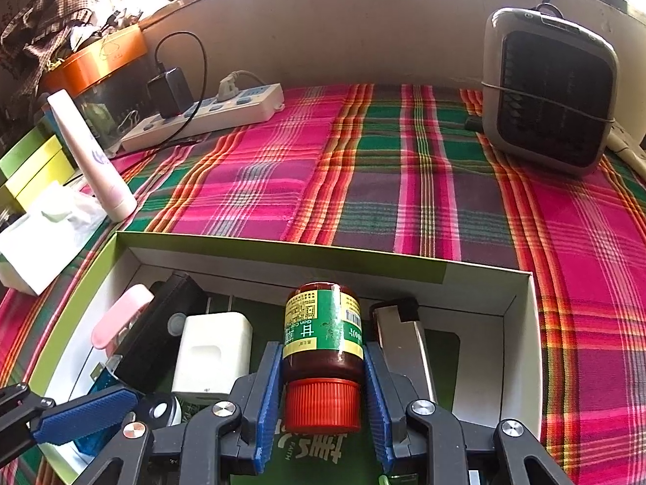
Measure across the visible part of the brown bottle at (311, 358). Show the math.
Actual size ≈ 2.9 cm
Opposite edges: (283, 358), (363, 358)
Apparent size = 363 - 283 = 80 px
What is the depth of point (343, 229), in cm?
18.5
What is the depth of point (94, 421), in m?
0.099
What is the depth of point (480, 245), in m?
0.160
